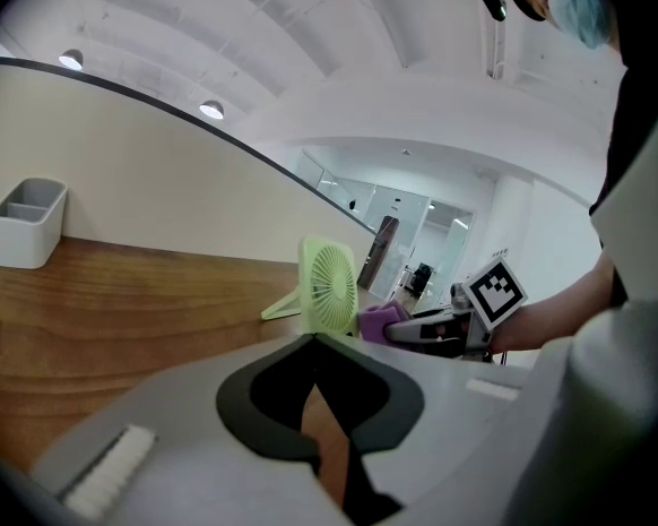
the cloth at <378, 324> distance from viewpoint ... 0.8 feet
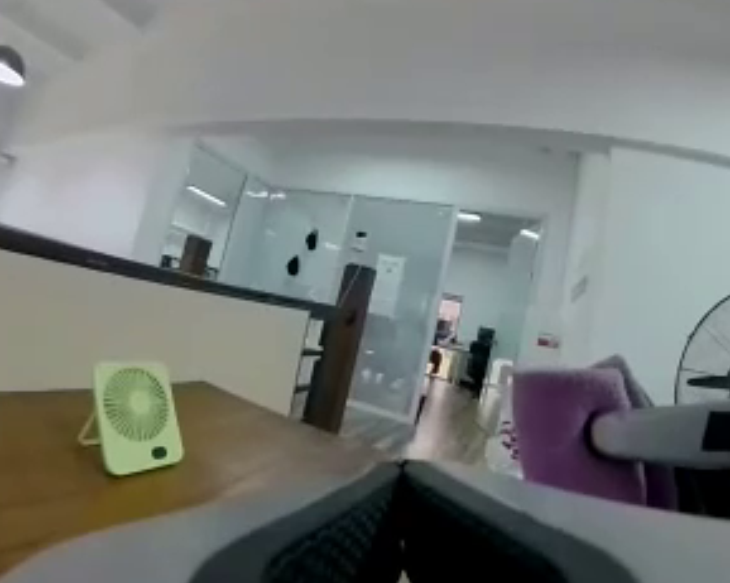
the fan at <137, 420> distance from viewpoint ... 1.7 feet
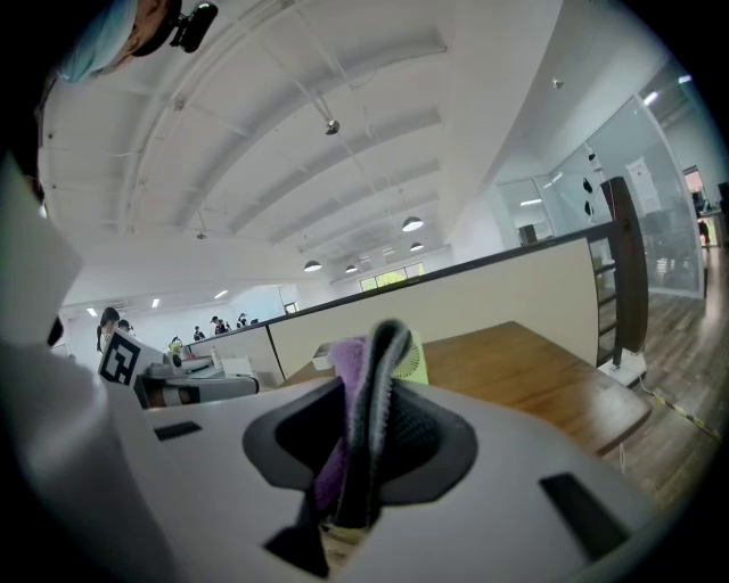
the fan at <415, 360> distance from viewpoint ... 1.4 feet
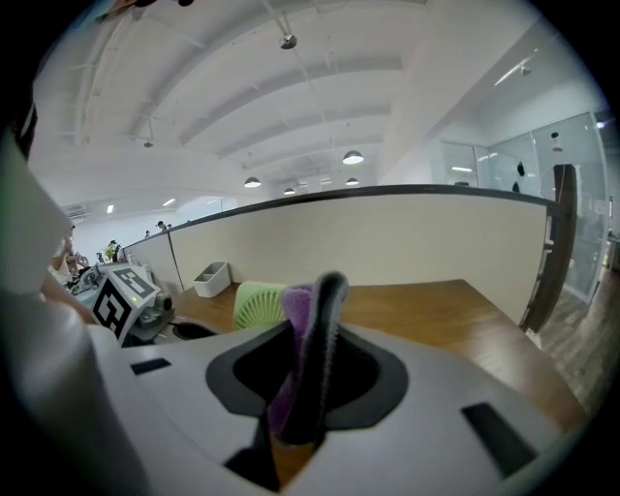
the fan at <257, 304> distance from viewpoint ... 0.5 feet
